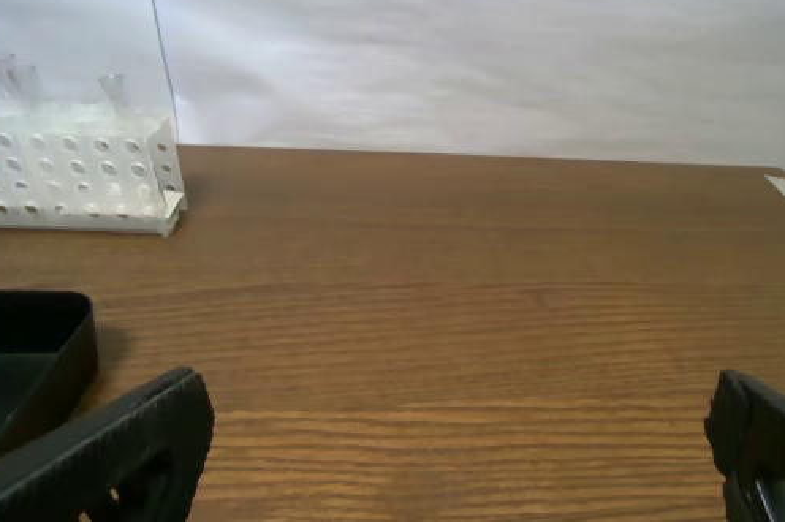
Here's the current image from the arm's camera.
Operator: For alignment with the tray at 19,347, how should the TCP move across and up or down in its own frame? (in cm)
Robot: left: 26.9 centimetres and down: 13.0 centimetres
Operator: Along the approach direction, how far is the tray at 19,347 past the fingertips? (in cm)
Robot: about 16.6 centimetres
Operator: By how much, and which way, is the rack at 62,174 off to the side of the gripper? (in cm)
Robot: left: 31.7 centimetres
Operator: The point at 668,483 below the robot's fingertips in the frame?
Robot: yes
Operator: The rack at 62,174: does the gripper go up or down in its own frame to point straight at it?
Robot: down
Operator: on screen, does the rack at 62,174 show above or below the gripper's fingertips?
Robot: above
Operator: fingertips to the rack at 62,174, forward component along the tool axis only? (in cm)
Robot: about 30.2 centimetres
